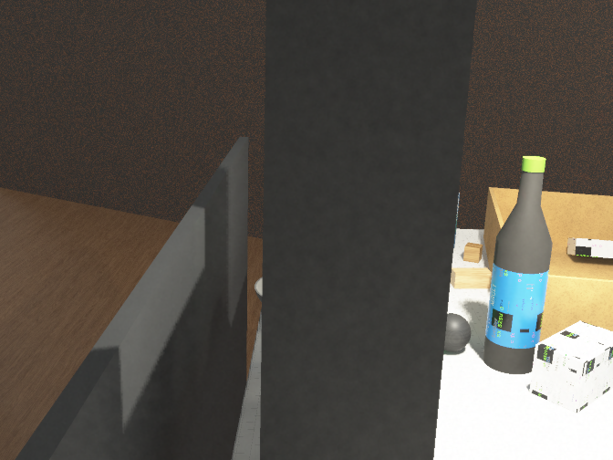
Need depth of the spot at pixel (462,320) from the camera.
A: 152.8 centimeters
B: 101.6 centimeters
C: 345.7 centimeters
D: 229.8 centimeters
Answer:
B
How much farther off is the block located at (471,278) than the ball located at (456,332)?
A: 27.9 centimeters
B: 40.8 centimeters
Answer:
A
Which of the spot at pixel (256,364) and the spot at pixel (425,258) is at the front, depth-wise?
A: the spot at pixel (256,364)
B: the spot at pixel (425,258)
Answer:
B
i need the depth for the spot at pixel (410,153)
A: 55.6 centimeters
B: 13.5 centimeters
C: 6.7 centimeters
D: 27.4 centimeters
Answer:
A
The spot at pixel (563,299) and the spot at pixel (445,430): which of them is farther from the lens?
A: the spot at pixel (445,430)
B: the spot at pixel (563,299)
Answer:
B
